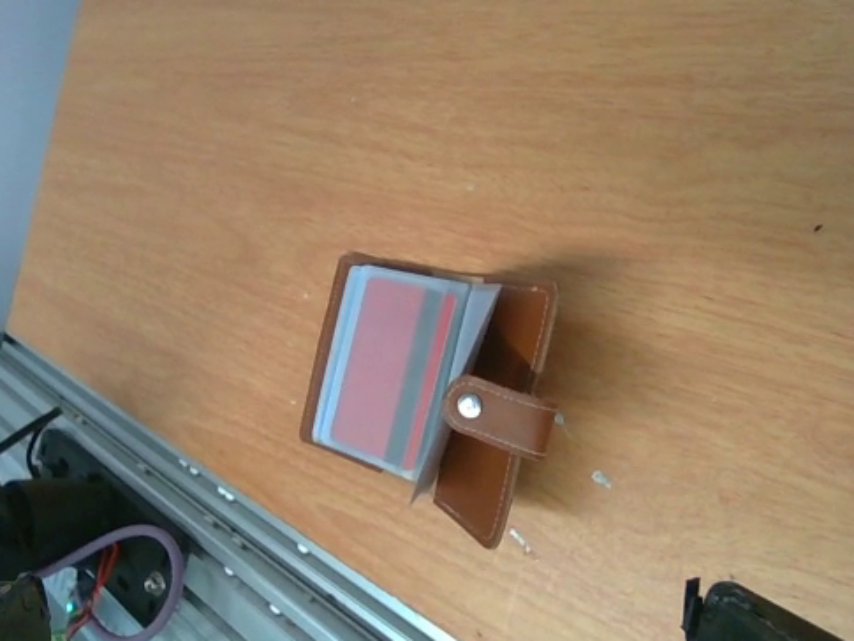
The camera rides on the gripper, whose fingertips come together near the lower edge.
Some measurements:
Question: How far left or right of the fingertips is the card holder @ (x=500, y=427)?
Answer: 4.8 cm to the right

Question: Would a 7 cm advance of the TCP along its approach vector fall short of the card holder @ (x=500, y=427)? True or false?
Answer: true

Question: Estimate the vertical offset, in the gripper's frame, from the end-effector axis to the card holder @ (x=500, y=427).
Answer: 5.2 cm down

